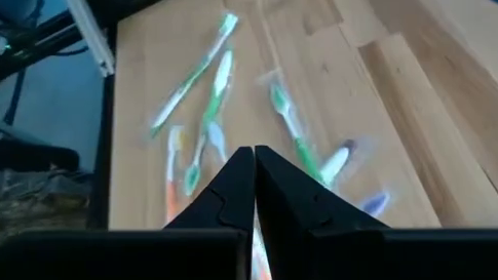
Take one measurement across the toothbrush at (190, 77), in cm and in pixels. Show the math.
Physical span ~ 18.5 cm
Endpoints: (151, 136), (234, 14)
Span in the image = sqrt((234 - 151)**2 + (136 - 14)**2) = 148 px
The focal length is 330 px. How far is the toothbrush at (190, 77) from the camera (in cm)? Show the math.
Depth = focal length * physical span / span in the image = 330 * 18.5 / 148 = 41.2 cm
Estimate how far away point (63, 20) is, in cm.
58.1
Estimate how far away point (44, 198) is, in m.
0.717
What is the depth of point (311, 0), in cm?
40.1
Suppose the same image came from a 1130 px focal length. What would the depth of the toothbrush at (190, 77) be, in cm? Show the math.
Depth = focal length * physical span / span in the image = 1130 * 18.5 / 148 = 141.2 cm
